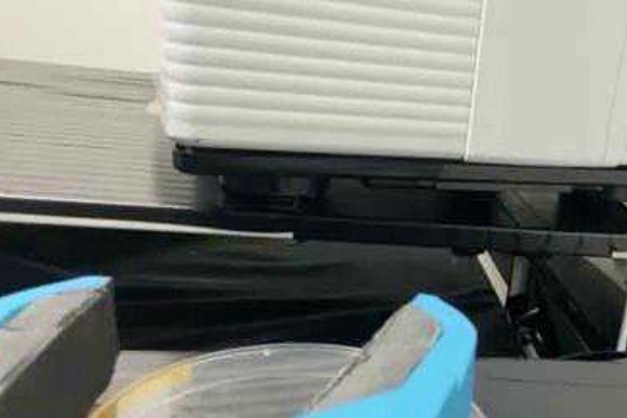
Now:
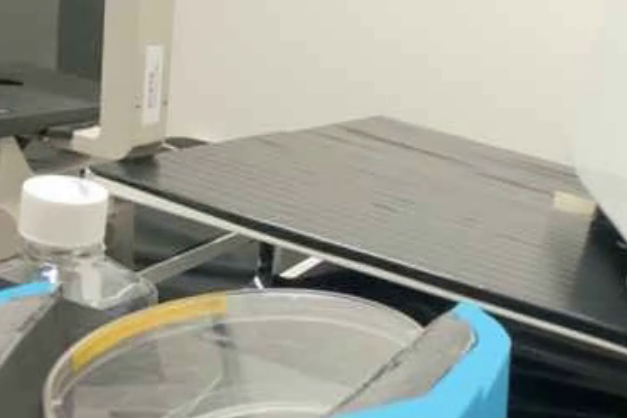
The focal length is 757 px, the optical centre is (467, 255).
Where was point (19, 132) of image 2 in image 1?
out of view
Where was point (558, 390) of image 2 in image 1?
[213, 309]
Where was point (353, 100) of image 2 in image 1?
out of view
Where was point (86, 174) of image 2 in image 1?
out of view
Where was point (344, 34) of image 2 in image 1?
out of view
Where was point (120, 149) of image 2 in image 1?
out of view
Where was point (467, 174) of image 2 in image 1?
[46, 96]
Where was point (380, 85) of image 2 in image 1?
out of view
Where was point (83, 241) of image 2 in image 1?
out of view
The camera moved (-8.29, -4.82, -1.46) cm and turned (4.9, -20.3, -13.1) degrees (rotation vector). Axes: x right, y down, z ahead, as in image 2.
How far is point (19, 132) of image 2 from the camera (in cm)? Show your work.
Same point in image 1: out of view, so can't triangulate
Depth ≈ 47.7 cm
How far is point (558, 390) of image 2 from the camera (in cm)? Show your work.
Same point in image 1: (213, 309)
Lens distortion: small
Without the rotation = (213, 309) rotated by (-4.9, 20.3, 13.1) degrees = (475, 343)
Disparity in x = 475 - 558 = -83 px
Pixels from centre = 475 - 467 = 8 px
Depth = (focal length · move right - pixels from centre · move ahead) / disparity = (757 · (-8.29) - 8 · (-1.46)) / (-83) = (-6275.53 - (-11.68)) / (-83) = -6263.85 / (-83) = 75.5 cm
